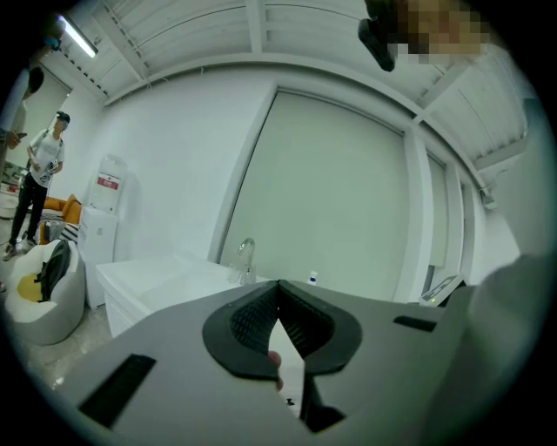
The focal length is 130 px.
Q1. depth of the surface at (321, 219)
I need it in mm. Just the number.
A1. 923

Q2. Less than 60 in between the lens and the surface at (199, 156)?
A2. yes

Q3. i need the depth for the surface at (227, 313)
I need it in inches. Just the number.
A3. 2.4

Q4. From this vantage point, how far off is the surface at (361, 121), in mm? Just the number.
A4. 1059

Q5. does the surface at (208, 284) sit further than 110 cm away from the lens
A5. no

